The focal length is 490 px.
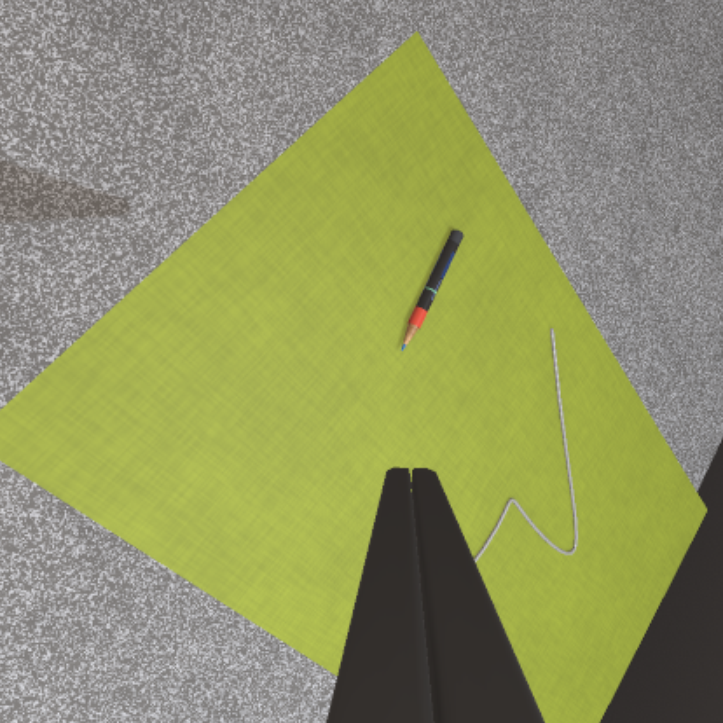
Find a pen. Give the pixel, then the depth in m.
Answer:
[432, 285], 0.372 m

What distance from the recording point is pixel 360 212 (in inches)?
13.62

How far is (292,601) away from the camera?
1.180 ft

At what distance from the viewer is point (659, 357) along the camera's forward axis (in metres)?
0.546

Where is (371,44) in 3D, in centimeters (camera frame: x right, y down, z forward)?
(0.7, -22.5, 33.3)

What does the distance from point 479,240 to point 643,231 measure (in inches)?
9.03

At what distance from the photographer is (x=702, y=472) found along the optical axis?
2.030ft

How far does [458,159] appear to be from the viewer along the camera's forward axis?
38.1 cm

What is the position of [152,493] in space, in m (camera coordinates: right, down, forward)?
(-0.126, 0.078, 0.304)

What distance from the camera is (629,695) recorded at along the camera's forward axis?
2.222m

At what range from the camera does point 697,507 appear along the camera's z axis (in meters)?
0.621

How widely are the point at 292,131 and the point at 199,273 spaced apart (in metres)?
0.112

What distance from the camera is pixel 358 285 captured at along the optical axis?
353mm
